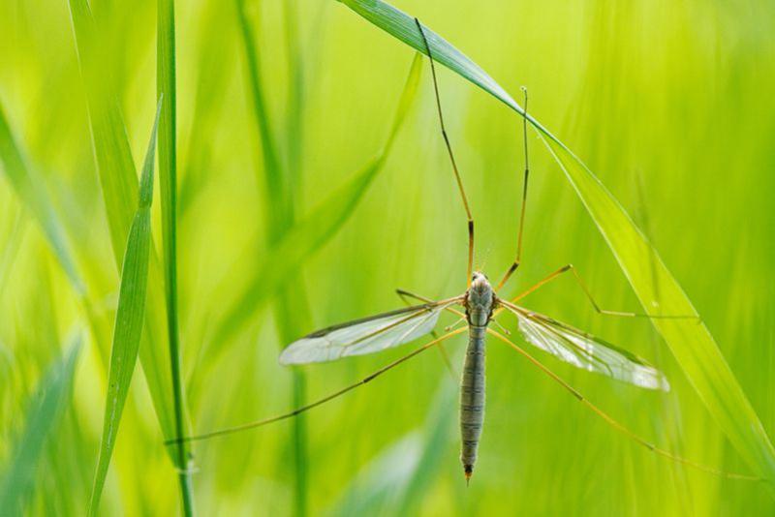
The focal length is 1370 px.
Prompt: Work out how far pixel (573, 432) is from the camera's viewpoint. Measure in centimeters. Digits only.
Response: 14.0

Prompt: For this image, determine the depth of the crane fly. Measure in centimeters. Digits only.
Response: 15.1

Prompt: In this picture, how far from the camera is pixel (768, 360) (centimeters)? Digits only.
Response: 13.8

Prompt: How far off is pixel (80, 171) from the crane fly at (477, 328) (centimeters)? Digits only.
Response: 4.6

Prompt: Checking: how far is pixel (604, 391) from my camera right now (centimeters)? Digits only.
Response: 15.3

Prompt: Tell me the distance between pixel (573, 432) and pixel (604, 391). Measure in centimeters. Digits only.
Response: 1.4

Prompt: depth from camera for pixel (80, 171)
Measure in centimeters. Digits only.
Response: 14.6

